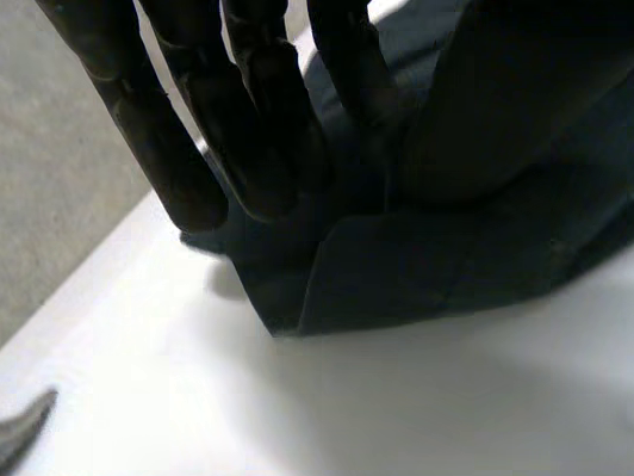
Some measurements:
[request] Tell me the distance from the viewpoint to the point at (x=113, y=195). Use m.
[reply] 0.520
[request] Now determine: the point at (x=107, y=253) or the point at (x=452, y=464), which is farther from the camera?
[reply] point at (x=107, y=253)
[request] How far back from the point at (x=190, y=394) is the point at (x=33, y=28) along the optical axis, in m?
[reply] 0.281
[request] Which is nearer to the camera, would you say: the point at (x=1, y=171) or the point at (x=190, y=272)?
[reply] point at (x=190, y=272)
